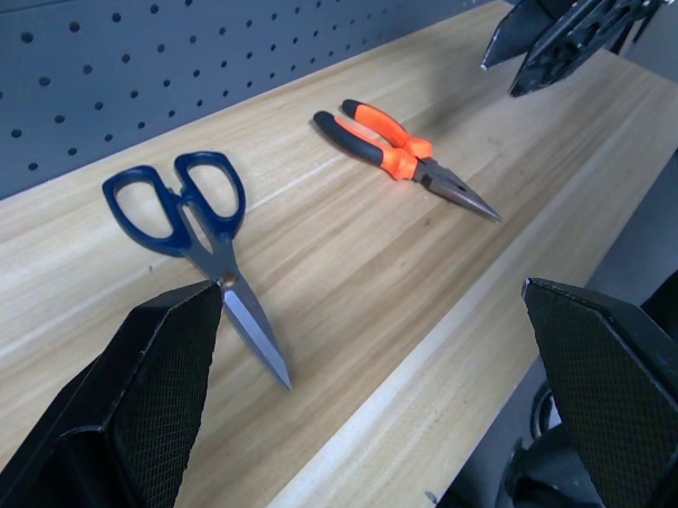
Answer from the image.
Work out how far the surface at <564, 367> is from the scissors near <190, 209>. [centimetres] Answer: 23.9 cm
Is the surface at <248, 188> more in the foreground than the surface at <467, 164>? Answer: yes
Please identify which of the surface at <305, 328> and the scissors near <190, 209> is nearest the camera. Answer: the surface at <305, 328>
